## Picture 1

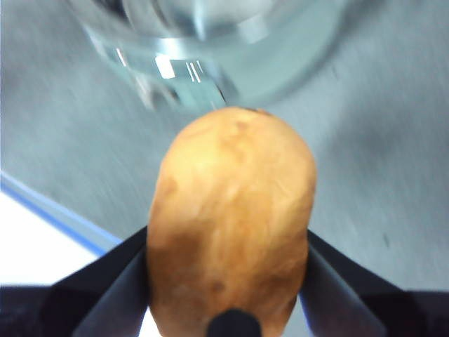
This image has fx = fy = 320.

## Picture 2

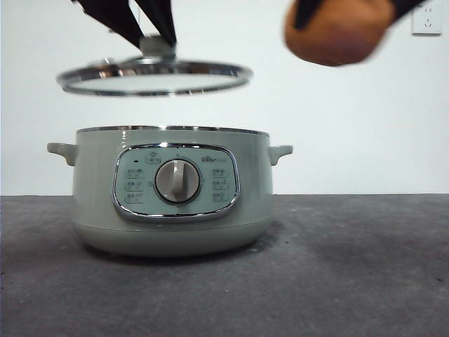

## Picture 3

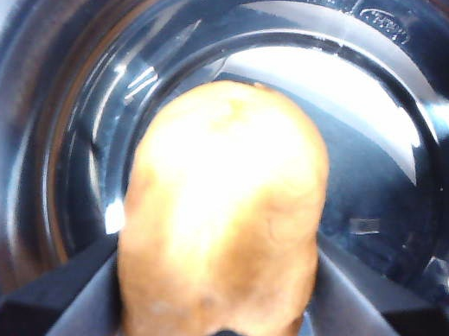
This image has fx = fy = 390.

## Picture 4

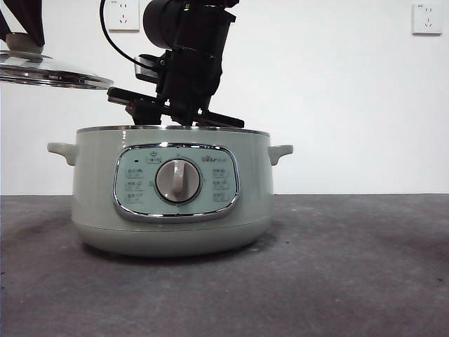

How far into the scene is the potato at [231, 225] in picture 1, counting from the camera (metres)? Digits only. 0.084
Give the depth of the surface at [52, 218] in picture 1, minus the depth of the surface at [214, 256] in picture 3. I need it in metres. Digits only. 0.281
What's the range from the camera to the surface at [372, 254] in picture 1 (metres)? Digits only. 0.301
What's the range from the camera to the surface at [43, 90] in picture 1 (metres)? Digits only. 0.382
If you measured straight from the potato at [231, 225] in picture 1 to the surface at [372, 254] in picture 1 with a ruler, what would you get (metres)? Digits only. 0.264
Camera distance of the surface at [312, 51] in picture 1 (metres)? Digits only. 0.274
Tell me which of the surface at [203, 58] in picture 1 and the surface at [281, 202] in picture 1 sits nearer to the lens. surface at [281, 202] in picture 1
